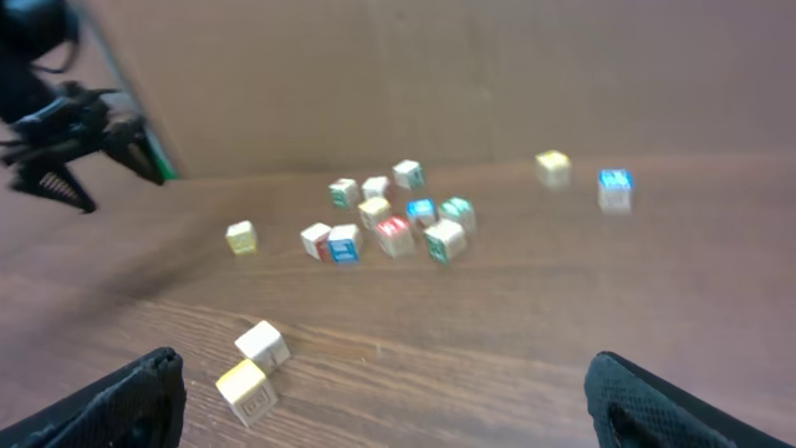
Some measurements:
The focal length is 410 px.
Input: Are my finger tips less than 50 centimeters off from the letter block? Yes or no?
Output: yes
